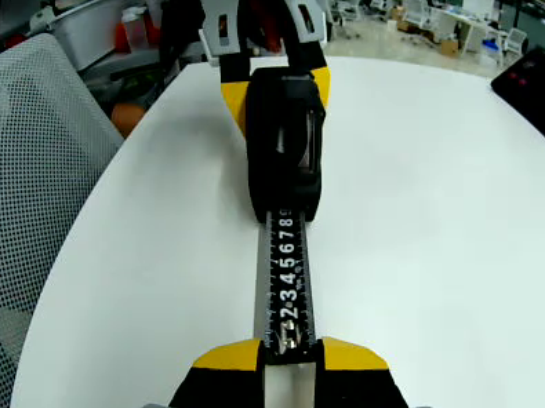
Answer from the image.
Prompt: How far from the camera would you say the surface at (417,84) is? Answer in cm. Return JSON.
Response: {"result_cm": 38.0}

Prompt: How far from the camera would you say the surface at (526,163) is? Answer in cm. Return JSON.
Response: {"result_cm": 23.7}

Prompt: How far from the camera would you say the surface at (347,48) is? Answer in cm. Return JSON.
Response: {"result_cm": 272.7}

Prompt: How far from the camera would you say the surface at (427,385) is? Answer in cm. Return JSON.
Response: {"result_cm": 10.7}

